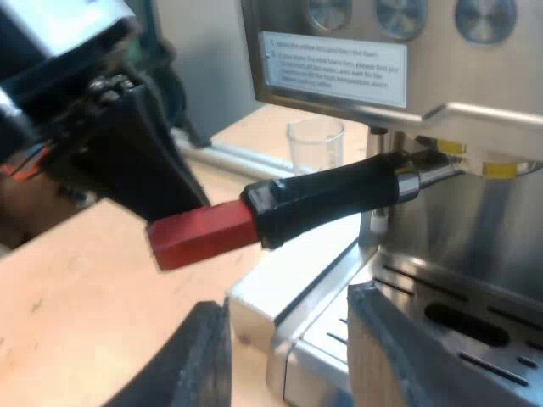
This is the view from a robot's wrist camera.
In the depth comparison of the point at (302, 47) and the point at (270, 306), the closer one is the point at (302, 47).
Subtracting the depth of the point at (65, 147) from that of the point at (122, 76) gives five centimetres.
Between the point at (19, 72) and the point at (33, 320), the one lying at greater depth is the point at (33, 320).
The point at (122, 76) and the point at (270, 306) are twenty centimetres apart.
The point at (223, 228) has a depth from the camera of twenty-four centimetres.
